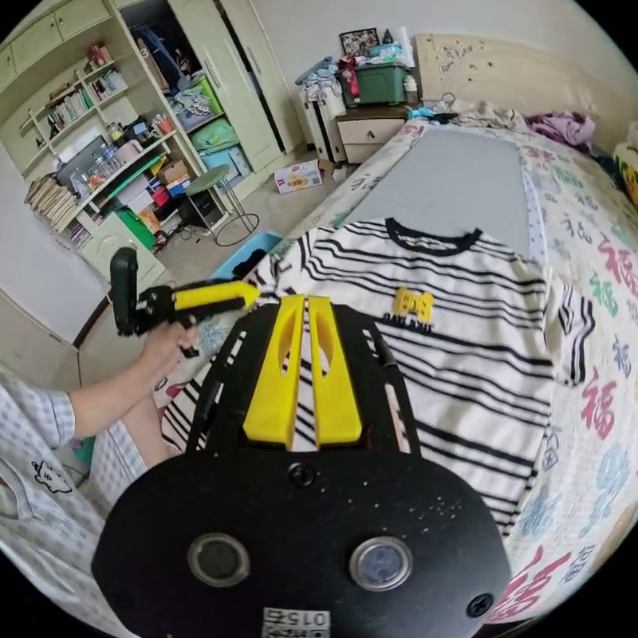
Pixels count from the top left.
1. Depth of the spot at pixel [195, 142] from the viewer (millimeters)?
1323 mm
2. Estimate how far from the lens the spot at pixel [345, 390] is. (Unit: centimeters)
7.3 cm
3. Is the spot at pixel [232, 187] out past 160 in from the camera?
no
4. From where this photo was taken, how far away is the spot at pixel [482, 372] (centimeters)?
26.6 cm
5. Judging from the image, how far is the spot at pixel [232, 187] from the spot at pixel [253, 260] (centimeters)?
134.2 cm
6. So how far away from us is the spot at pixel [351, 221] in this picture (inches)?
19.5 in
